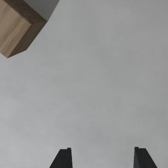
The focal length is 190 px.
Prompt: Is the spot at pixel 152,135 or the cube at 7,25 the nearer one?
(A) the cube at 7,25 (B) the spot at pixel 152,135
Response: (A)

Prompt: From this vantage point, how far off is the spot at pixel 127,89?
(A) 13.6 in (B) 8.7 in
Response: (B)

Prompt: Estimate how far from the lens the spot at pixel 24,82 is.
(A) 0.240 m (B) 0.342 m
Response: (A)

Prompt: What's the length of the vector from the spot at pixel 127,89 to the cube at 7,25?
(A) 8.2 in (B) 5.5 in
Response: (B)

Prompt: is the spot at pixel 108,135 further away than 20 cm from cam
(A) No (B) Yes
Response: (B)

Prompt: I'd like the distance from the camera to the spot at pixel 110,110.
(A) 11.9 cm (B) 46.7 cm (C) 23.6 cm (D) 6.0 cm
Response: (C)

